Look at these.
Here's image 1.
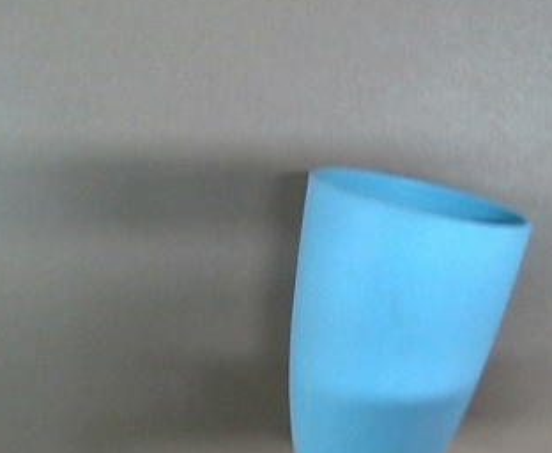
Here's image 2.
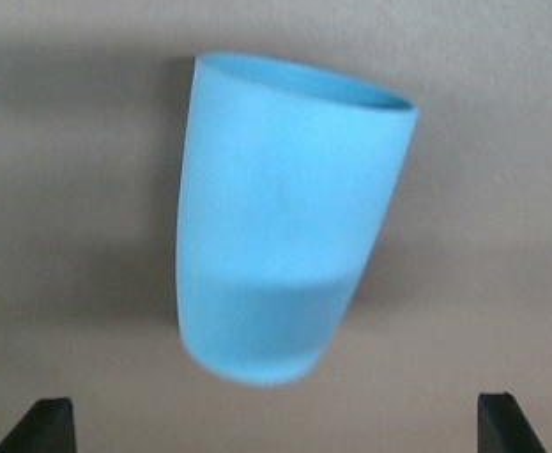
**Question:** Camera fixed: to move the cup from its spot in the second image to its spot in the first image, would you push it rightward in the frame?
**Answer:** Yes

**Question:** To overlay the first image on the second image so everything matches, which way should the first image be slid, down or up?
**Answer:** Up

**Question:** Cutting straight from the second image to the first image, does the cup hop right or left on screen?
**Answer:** Right

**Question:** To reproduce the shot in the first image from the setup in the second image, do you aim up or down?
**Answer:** Up

